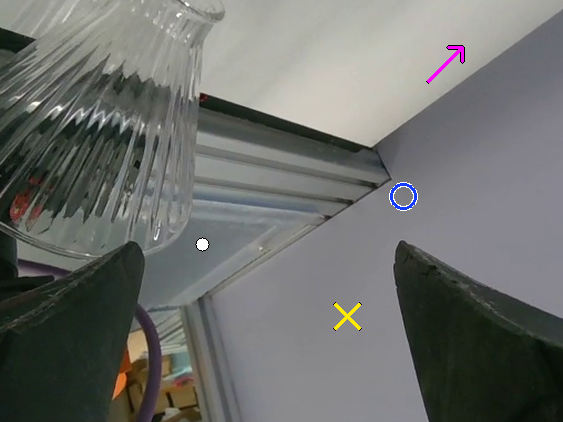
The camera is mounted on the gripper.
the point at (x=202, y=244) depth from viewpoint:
383 millimetres
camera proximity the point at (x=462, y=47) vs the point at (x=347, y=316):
The point at (x=462, y=47)
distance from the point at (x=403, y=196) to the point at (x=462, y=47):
149 millimetres
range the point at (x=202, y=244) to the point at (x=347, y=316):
149 millimetres
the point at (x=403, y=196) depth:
368 millimetres
